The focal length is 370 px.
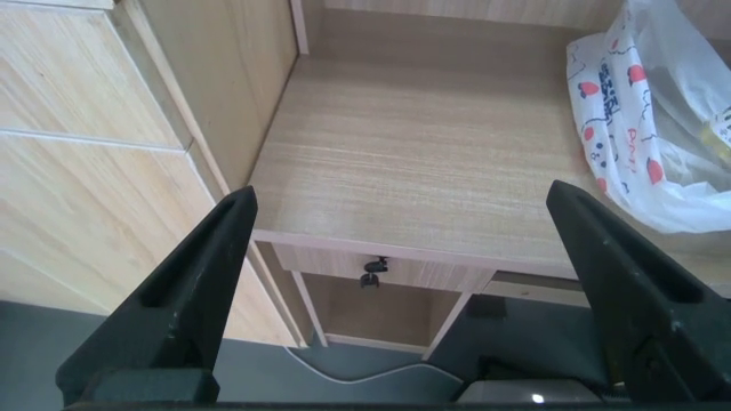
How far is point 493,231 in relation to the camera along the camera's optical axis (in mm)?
422

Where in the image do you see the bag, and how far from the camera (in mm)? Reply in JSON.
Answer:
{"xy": [640, 114], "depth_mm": 418}

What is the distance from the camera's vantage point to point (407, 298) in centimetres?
97.0

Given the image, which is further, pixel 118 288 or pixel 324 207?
pixel 118 288

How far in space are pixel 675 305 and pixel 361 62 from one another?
1.853 ft

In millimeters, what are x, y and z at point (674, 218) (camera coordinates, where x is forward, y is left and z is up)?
(394, -336, -8)

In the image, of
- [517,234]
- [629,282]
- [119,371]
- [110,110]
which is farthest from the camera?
[517,234]

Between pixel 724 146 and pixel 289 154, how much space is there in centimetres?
48.3

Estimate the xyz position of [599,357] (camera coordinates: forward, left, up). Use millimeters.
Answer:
(1006, -648, -402)

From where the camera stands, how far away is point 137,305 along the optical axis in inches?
3.13

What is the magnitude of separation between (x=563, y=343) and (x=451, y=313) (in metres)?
0.567

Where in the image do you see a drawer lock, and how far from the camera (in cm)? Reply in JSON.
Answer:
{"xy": [371, 272], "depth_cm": 45.4}

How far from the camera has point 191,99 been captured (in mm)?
311

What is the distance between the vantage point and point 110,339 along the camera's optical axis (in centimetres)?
7.2

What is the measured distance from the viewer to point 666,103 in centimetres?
50.4

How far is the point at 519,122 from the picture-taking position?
0.517 meters

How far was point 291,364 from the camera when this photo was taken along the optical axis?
100.0cm

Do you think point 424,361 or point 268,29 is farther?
point 424,361

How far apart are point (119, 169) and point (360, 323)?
69.9cm
